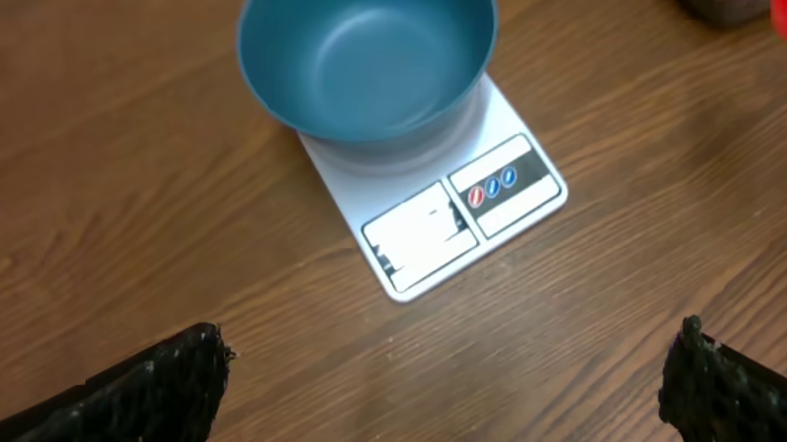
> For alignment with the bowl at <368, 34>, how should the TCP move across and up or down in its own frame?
Left by 6.5 centimetres, up by 2.0 centimetres
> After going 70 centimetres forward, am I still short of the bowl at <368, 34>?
No
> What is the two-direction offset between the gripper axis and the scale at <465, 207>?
Right by 1.0 centimetres, down by 9.0 centimetres
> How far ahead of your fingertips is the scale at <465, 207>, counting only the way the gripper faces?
22.5 centimetres
